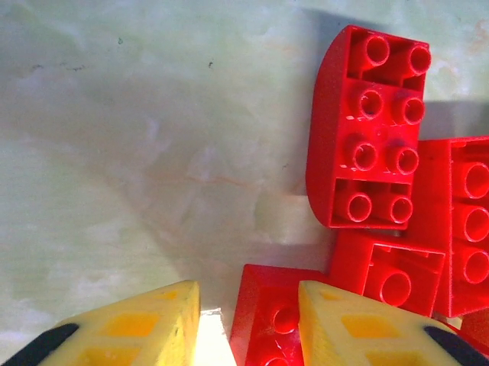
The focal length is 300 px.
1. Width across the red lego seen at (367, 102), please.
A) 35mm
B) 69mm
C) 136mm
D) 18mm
A
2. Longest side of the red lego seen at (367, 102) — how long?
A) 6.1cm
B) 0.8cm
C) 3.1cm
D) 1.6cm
A
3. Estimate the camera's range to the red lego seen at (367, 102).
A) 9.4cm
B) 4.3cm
A
